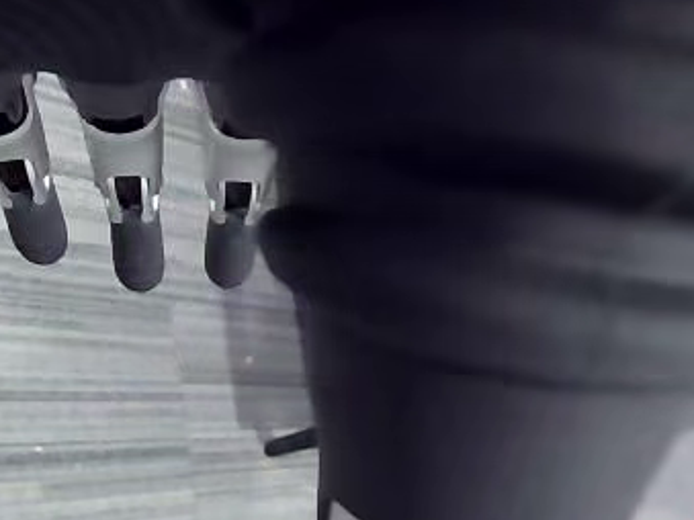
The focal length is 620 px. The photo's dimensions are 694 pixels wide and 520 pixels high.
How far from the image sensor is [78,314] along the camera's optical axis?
0.71 metres

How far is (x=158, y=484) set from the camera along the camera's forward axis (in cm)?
70.9

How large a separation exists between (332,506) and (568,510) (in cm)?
2.6

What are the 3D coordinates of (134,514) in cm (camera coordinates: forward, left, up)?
(67.0, 25.2, -30.1)

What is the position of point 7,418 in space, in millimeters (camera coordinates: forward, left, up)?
(603, 366, -167)

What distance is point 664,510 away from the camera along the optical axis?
960mm

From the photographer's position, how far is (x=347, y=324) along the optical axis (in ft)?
0.19

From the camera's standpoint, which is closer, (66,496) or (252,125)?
(252,125)

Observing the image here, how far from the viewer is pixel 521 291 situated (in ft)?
0.17

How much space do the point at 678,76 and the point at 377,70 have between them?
0.02 m

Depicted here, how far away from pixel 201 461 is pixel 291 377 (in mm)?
221

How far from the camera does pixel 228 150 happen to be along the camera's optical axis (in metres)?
0.14

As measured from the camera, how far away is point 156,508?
695 mm

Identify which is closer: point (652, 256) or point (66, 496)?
point (652, 256)

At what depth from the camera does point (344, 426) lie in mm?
63

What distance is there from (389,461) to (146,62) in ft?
0.18

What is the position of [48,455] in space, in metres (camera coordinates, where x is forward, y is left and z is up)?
(0.621, 0.331, -0.214)

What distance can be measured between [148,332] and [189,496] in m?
0.22

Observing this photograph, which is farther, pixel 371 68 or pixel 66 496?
pixel 66 496

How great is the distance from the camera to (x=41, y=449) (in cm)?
61.8

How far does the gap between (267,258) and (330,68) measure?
0.02 meters
